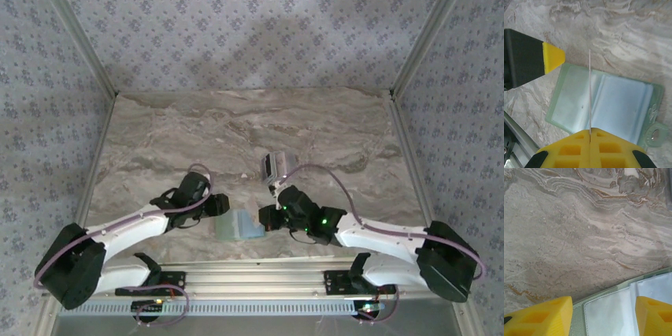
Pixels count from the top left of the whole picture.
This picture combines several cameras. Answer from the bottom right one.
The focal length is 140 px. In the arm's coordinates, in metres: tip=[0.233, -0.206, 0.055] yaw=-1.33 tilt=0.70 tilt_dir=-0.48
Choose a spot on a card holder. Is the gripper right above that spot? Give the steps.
Card holder: at (656, 289)
Going straight down, the gripper lands at: (581, 291)
Gap right in the image ≈ 0.097 m
Gap up in the image ≈ -0.007 m
Image right, in the arm's axes = (cos(yaw), sin(yaw)) = (cos(-1.33), sin(-1.33)) = (0.238, -0.971)
Image up, in the arm's axes = (-sin(yaw), cos(yaw)) = (0.971, 0.238)
Move = gap right × image right + gap up × image up = 0.097 × (0.238, -0.971) + (-0.007) × (0.971, 0.238) = (0.016, -0.096) m
Target = tip + move = (0.233, -0.206) + (0.016, -0.096) = (0.249, -0.302) m
Length of the move = √(0.016² + (-0.096)²) = 0.097 m
Lined up (within 0.02 m)? 0.097 ≥ 0.02, so no
